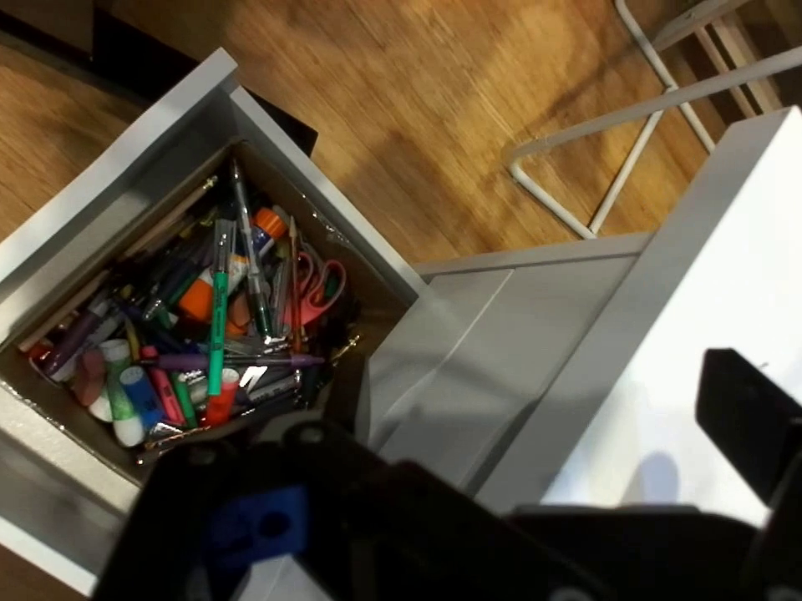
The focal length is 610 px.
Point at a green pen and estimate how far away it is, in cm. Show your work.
Location: (223, 226)
Edge pixels: (216, 394), (225, 218)
Size in the image = √((225 - 216)² + (394 - 218)²) = 176 px
Real size ≈ 13.2 cm
Depth = focal length · real size / size in the image = 610 · 13.2 / 176 = 45.8 cm
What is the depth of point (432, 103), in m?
1.026
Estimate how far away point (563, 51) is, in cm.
116.7
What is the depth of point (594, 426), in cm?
22.9
